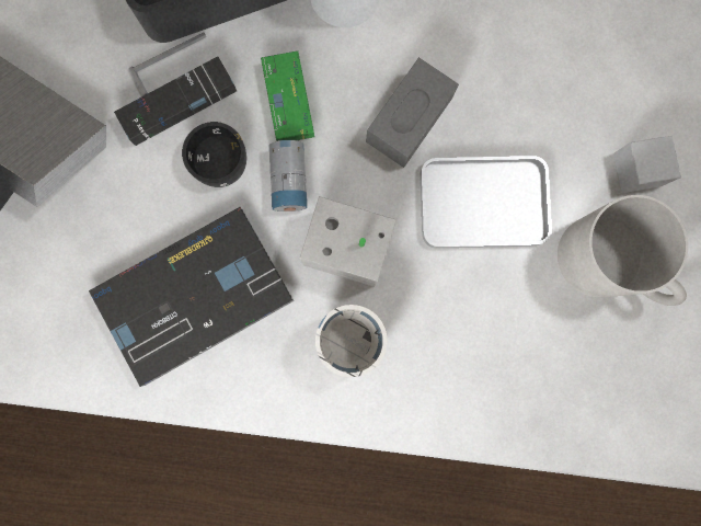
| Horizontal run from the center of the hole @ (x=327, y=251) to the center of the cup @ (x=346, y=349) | 79 millimeters |
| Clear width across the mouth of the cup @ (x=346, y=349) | 53 millimeters |
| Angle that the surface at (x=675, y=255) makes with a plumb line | 1 deg |
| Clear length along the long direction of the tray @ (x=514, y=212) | 115 millimeters |
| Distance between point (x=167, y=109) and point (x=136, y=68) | 59 millimeters |
